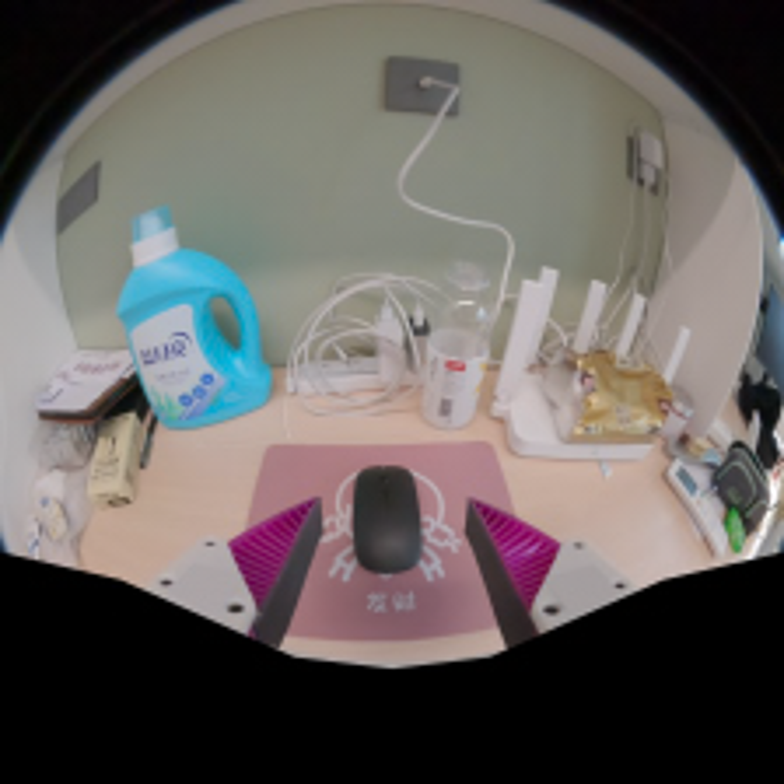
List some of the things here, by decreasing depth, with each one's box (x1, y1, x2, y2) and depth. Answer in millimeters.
- white cable: [287, 273, 430, 416]; 409 mm
- white cable: [332, 273, 448, 308]; 379 mm
- blue detergent bottle: [116, 206, 273, 430]; 299 mm
- clear plastic bottle: [424, 262, 490, 430]; 287 mm
- gold foil packet: [570, 350, 672, 444]; 273 mm
- black computer mouse: [354, 466, 424, 574]; 233 mm
- pink mouse pad: [248, 441, 514, 640]; 207 mm

